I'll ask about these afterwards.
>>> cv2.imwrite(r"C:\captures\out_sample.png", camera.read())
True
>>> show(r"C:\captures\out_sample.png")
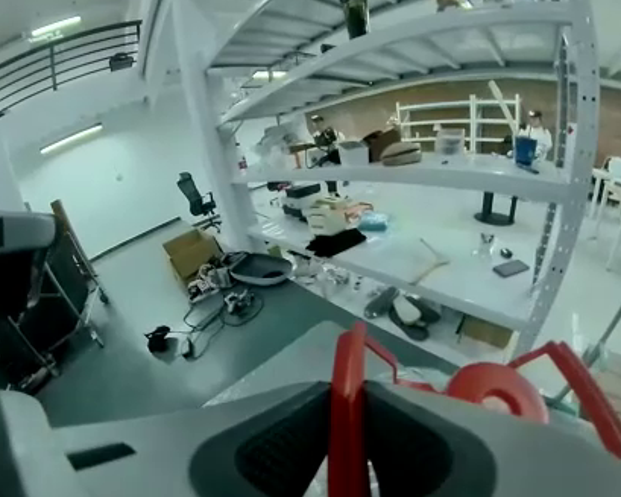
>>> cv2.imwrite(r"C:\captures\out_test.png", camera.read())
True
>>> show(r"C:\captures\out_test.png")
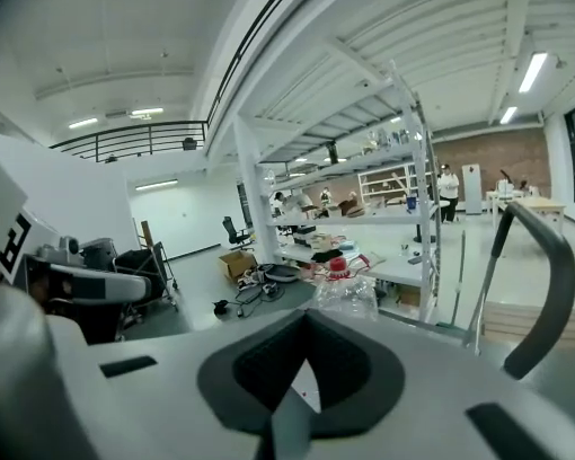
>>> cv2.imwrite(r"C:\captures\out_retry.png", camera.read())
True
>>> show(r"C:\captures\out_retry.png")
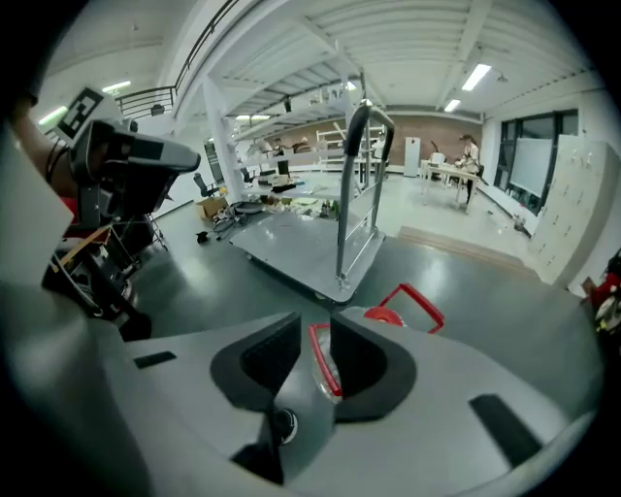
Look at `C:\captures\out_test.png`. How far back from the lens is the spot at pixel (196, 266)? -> Approximately 3.7m.
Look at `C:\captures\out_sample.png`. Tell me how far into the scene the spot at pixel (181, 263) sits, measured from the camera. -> The camera is 1.8m from the spot at pixel (181, 263).
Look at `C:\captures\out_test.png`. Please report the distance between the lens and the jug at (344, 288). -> Close to 0.5m.
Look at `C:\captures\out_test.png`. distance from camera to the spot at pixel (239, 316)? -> The spot at pixel (239, 316) sits about 1.5m away.
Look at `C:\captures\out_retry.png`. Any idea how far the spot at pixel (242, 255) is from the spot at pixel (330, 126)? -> ~6.8m
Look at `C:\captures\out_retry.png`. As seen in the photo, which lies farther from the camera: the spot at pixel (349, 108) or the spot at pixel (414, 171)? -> The spot at pixel (414, 171) lies farther out.
